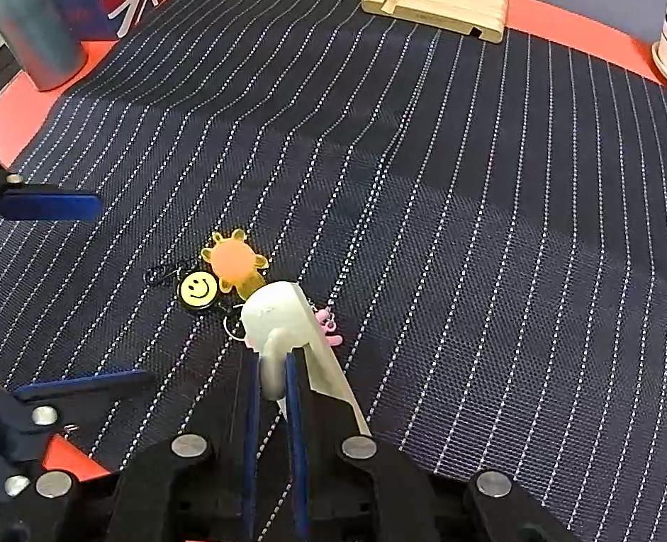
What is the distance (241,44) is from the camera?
0.335 meters

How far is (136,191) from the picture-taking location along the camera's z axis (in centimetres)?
26.7

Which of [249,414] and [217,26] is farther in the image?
[217,26]

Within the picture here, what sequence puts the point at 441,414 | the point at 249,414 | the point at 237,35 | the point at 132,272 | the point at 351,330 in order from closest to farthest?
the point at 249,414 < the point at 441,414 < the point at 351,330 < the point at 132,272 < the point at 237,35

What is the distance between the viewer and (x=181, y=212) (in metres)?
0.258

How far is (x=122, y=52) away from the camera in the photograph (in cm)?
35.2

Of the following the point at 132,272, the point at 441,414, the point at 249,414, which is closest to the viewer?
the point at 249,414

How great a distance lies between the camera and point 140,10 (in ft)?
1.220

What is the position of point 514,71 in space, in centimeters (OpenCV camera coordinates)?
(15.1, -15.5, 30.4)

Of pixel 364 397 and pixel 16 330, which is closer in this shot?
pixel 364 397

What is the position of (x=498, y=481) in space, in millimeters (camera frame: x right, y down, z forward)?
(33, 39, 72)

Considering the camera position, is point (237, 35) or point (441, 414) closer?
point (441, 414)

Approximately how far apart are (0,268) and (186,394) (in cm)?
18.0

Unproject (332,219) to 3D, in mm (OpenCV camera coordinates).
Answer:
(-1, -29, 245)

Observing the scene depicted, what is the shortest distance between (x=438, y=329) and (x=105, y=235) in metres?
0.210

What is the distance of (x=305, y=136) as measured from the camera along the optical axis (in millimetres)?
264

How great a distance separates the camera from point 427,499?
6.9cm

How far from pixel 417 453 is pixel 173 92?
1.000 feet

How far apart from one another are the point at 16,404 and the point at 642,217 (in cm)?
34.7

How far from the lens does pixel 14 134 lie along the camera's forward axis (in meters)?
0.316

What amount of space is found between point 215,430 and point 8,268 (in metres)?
0.263

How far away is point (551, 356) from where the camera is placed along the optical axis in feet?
0.675

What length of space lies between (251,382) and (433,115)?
241mm
